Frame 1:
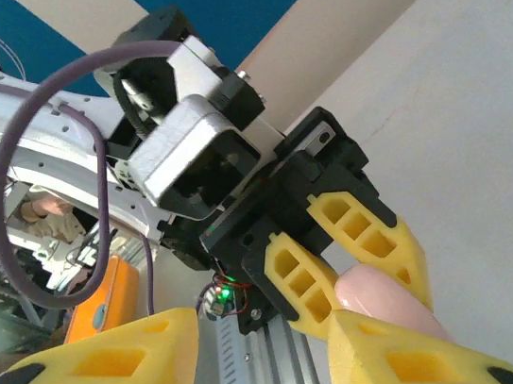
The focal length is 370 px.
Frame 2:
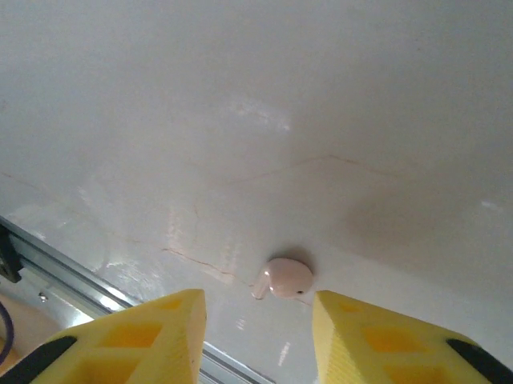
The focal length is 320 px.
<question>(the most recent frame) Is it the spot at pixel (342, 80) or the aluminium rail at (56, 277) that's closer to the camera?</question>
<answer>spot at pixel (342, 80)</answer>
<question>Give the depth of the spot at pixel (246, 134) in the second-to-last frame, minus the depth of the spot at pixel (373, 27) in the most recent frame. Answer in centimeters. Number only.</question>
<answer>11.0</answer>
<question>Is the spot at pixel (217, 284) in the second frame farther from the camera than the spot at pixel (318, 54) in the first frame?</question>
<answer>No.</answer>
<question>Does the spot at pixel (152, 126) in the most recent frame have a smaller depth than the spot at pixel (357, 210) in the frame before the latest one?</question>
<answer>Yes.</answer>
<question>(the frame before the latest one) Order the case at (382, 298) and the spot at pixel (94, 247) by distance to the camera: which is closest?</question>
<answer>case at (382, 298)</answer>
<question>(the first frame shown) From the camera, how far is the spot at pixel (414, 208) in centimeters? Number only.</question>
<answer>37.4</answer>
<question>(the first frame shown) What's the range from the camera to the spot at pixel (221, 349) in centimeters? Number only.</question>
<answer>47.7</answer>
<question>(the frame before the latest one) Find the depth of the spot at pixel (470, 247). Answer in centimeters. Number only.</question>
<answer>31.0</answer>
